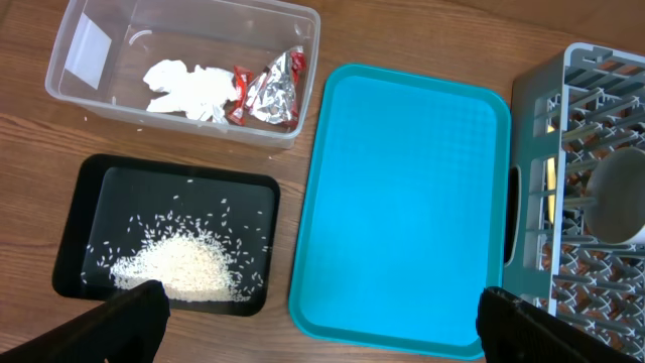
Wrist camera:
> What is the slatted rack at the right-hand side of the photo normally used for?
Holding and draining dishes
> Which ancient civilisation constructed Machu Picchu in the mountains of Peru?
The Inca
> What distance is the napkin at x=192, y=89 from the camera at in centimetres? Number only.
47.8
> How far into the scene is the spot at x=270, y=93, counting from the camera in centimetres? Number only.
48.7
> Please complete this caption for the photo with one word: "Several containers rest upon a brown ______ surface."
Wooden
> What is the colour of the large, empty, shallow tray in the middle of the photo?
Bright blue
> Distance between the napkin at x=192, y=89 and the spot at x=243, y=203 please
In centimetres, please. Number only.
18.3
